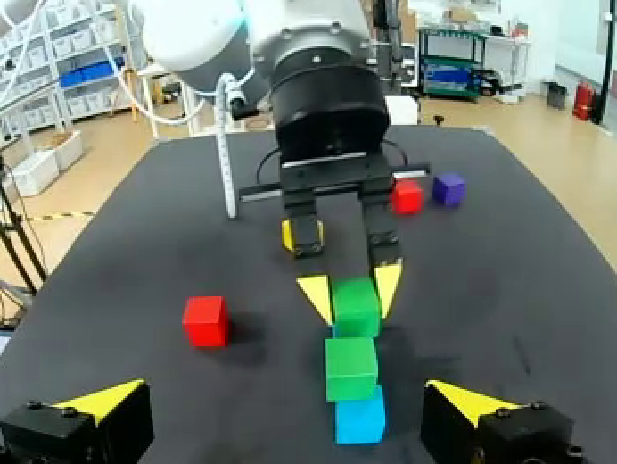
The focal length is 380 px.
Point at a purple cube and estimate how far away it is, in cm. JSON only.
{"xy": [450, 186], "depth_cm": 44.0}
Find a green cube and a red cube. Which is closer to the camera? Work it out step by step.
Green cube: pixel (350, 357), depth ≈ 21.8 cm
Red cube: pixel (207, 320), depth ≈ 28.8 cm
Compare the depths: 21.8 < 28.8
Closer: green cube
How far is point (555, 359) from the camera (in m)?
0.259
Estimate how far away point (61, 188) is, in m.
2.499
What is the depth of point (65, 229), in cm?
201.6
